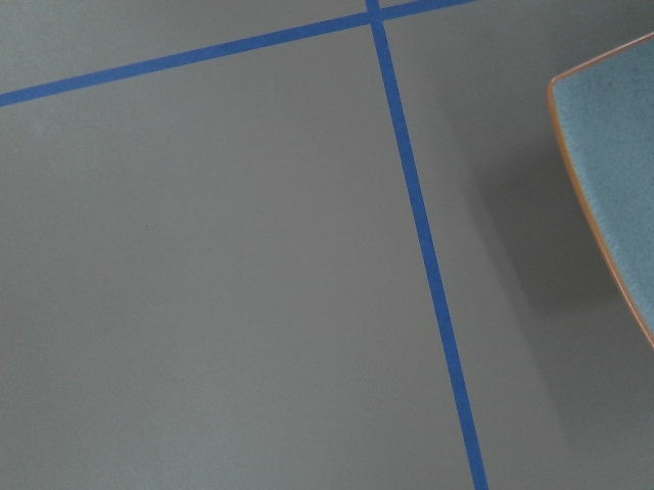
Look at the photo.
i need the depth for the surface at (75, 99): 37.1 cm.
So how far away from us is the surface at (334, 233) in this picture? 36.3 cm.
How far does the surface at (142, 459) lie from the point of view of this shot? 36.0 cm.
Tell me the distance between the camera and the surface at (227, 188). 36.6 cm.
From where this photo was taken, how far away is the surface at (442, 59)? 36.5 cm.
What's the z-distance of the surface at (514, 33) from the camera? 36.5 cm.
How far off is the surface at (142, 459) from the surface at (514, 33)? 43.4 cm.
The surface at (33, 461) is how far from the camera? 36.2 cm.
